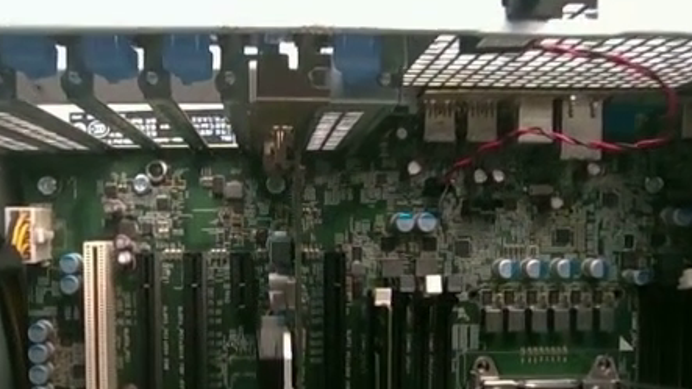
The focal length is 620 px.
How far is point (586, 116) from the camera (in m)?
0.244
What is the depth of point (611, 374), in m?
0.278
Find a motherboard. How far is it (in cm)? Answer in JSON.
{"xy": [431, 310], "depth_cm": 26.9}
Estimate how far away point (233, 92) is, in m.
0.163
